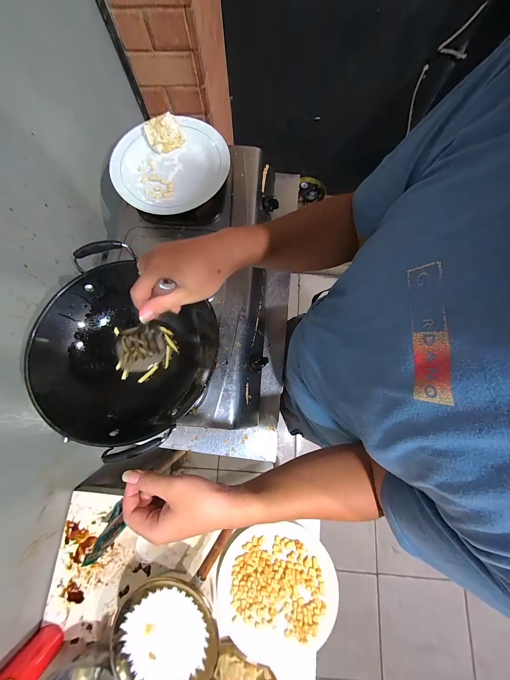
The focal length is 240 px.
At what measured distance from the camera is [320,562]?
1.714 ft

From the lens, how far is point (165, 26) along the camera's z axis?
55.1cm

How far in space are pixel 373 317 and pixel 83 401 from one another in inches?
18.65

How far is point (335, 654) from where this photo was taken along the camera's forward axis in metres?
1.06

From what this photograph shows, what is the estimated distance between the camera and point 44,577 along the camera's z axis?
52.1cm

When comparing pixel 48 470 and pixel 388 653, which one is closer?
pixel 48 470

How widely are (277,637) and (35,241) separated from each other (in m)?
0.92

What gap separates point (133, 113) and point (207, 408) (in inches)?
34.09

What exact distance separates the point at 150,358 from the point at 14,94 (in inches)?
30.16

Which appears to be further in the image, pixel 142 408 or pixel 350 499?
pixel 142 408

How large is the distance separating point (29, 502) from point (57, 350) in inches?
12.95

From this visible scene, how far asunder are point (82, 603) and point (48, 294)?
675mm

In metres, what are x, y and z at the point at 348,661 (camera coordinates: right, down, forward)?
(0.418, 1.439, 1.058)

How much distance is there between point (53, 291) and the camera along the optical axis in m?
0.47

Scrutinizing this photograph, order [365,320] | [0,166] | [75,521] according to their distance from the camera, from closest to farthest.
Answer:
[365,320] < [0,166] < [75,521]

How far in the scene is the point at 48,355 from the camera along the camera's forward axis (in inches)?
15.87

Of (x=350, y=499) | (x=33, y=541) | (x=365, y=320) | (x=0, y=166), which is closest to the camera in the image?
(x=365, y=320)

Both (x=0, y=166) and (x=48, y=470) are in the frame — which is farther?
(x=48, y=470)

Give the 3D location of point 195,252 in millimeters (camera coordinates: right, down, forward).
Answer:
(-65, -95, 258)

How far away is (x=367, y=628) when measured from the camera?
108.7cm

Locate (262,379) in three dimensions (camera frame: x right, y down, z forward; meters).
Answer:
(0.019, 0.101, 0.597)

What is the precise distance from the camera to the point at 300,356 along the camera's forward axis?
405 mm

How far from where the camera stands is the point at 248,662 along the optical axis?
1.627 feet
